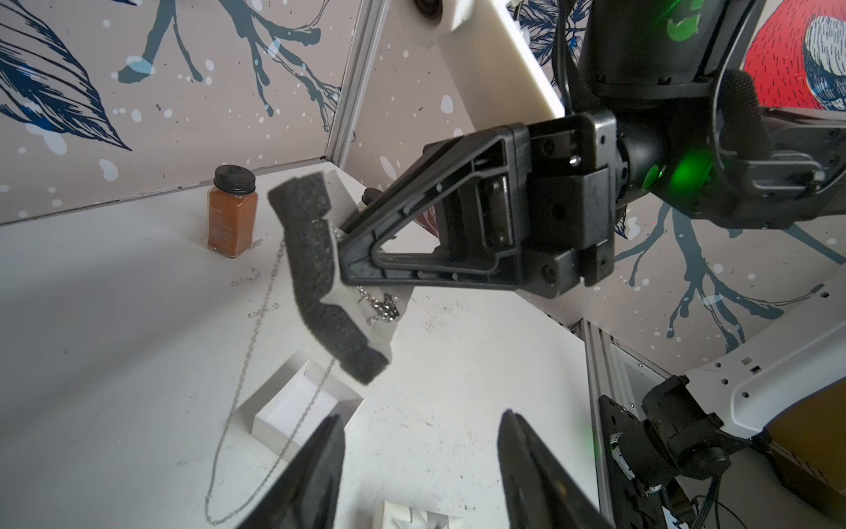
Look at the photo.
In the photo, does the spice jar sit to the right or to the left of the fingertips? left
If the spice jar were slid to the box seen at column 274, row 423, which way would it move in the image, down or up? down
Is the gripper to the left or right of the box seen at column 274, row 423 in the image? right
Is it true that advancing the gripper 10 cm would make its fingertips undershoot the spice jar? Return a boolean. true
